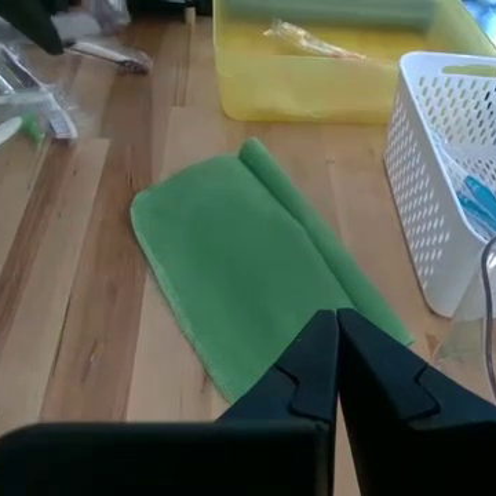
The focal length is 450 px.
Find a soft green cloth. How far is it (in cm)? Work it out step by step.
Pixel: (252, 262)
Endpoints: (178, 319), (335, 236)
Span in the image = √((335 - 178)² + (319 - 236)²) = 178 px
Real span ≈ 11.5 cm
Depth = focal length × real span / span in the image = 450 × 11.5 / 178 = 29.1 cm
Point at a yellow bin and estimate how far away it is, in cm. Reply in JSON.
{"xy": [283, 84], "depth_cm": 37.0}
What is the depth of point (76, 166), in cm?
33.6
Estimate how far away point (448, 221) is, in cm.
25.2
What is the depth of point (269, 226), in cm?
30.6
